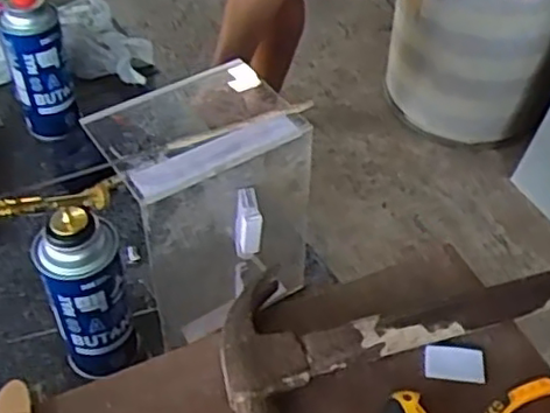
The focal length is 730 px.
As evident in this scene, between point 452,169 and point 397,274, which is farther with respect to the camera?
point 452,169

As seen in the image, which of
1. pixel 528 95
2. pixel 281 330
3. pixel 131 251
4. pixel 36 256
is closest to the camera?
pixel 281 330

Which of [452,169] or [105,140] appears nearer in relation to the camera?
[105,140]

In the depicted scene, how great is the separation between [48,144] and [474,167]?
3.515ft

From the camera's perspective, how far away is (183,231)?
0.583 m

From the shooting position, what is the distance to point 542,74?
5.175ft

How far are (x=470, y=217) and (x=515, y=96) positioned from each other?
0.295 m

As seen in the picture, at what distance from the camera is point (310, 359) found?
46.2cm

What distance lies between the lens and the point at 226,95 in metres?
0.615

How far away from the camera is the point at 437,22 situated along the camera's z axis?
4.773ft

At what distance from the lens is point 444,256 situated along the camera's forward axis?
1.800ft

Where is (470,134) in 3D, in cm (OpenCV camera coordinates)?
(45.7, -16.8, 168.6)

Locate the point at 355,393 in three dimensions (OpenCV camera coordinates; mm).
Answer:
(53, 122, 474)

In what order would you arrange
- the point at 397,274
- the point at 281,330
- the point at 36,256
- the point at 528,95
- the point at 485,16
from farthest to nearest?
the point at 528,95 > the point at 485,16 > the point at 36,256 > the point at 397,274 > the point at 281,330

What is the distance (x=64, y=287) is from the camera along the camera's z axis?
582mm

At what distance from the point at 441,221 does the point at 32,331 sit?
1.046 metres

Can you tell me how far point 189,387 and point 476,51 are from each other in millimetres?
1204

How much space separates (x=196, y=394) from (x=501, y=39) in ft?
4.021

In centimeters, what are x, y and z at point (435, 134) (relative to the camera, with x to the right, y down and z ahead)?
(37.8, -16.9, 170.1)

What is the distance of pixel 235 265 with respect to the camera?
2.142 feet

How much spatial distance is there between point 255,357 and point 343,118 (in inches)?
53.81

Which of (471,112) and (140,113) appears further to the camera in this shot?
(471,112)

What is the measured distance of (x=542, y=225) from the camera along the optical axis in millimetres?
1596
